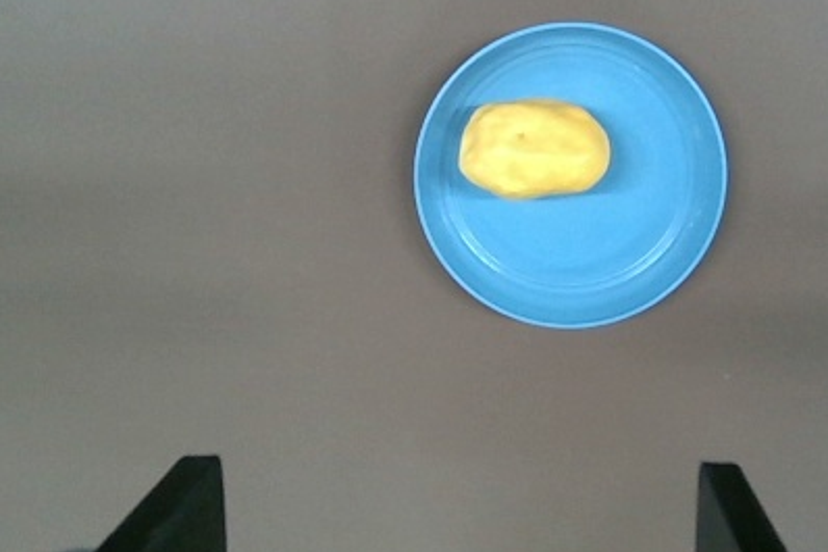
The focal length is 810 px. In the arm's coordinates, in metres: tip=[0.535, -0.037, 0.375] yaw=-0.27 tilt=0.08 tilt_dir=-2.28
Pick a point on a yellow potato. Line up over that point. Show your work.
Yellow potato: at (531, 148)
Going straight down, the gripper lands at: (516, 181)
Offset right in the picture ≈ 0.008 m
Offset up in the picture ≈ 0.019 m
Picture right, in the arm's axes = (cos(yaw), sin(yaw)) = (cos(-0.27), sin(-0.27)) = (0.964, -0.267)
Picture up, in the arm's axes = (-sin(yaw), cos(yaw)) = (0.267, 0.964)
Move = offset right × picture right + offset up × picture up = 0.008 × (0.964, -0.267) + 0.019 × (0.267, 0.964) = (0.013, 0.016) m
Target = tip + move = (0.535, -0.037) + (0.013, 0.016) = (0.548, -0.021) m
Distance to move = √(0.013² + 0.016²) = 0.021 m
Lined up already (within 0.02 m)? 0.021 ≥ 0.02, so no
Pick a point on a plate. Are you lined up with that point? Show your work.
Plate: at (587, 259)
Going straight down, the gripper lands at: (516, 181)
Offset right in the picture ≈ 0.045 m
Offset up in the picture ≈ -0.064 m
Picture right, in the arm's axes = (cos(yaw), sin(yaw)) = (cos(-0.27), sin(-0.27)) = (0.964, -0.267)
Picture up, in the arm's axes = (-sin(yaw), cos(yaw)) = (0.267, 0.964)
Move = offset right × picture right + offset up × picture up = 0.045 × (0.964, -0.267) + (-0.064) × (0.267, 0.964) = (0.026, -0.074) m
Target = tip + move = (0.535, -0.037) + (0.026, -0.074) = (0.561, -0.111) m
Distance to move = √(0.026² + (-0.074)²) = 0.078 m
Lined up (within 0.02 m)? 0.078 ≥ 0.02, so no
